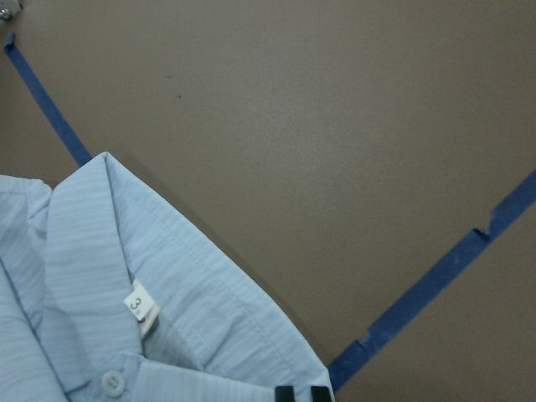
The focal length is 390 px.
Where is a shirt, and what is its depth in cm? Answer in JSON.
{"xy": [77, 242], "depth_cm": 21.3}
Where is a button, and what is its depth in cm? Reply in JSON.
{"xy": [114, 383], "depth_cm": 17.9}
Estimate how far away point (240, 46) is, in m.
0.261
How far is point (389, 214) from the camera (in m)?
0.190
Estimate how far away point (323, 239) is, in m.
0.194
